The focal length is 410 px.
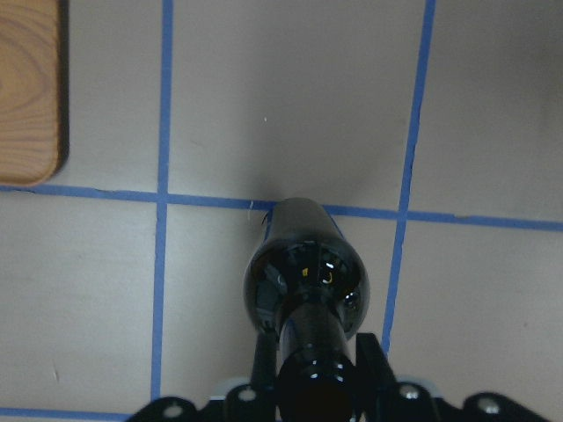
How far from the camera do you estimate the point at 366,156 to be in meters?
0.41

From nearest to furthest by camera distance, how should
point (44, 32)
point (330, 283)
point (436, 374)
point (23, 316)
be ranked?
point (330, 283)
point (44, 32)
point (23, 316)
point (436, 374)

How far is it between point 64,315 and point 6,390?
0.11 m

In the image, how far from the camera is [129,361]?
43.1 cm

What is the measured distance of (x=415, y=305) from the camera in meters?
0.43

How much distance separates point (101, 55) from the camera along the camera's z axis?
0.38m

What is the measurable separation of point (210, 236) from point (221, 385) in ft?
0.54

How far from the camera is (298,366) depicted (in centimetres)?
13.8

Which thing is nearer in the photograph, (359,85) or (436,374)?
(359,85)

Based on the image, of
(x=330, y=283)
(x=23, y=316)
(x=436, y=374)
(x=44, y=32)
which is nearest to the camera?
(x=330, y=283)

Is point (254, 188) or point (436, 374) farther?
point (436, 374)

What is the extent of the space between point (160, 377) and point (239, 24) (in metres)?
0.37

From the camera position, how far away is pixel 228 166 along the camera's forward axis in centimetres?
40.2

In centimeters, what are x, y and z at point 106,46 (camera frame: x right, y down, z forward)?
(-16.7, -15.3, 37.9)

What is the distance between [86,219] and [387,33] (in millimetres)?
345

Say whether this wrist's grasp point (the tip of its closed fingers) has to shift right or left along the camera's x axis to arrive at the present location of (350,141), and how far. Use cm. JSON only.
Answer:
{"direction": "right", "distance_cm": 5.3}

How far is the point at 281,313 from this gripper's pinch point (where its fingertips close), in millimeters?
42

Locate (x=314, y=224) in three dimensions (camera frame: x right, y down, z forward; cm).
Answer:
(1.8, 0.9, 25.5)

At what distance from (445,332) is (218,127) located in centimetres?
32.3

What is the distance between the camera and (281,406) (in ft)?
0.43

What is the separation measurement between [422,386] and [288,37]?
34.6 cm

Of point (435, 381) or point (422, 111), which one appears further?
point (435, 381)

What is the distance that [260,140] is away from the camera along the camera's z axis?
39.9 cm

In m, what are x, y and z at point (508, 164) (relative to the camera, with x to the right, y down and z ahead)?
(0.228, -0.046, 0.414)

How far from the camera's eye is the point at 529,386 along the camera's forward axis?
0.46m

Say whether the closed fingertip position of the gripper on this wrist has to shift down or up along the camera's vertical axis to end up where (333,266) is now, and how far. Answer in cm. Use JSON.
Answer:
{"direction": "up", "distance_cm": 2.9}

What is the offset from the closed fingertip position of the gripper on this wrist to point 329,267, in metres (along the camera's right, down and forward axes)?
(0.011, -0.028, 0.052)
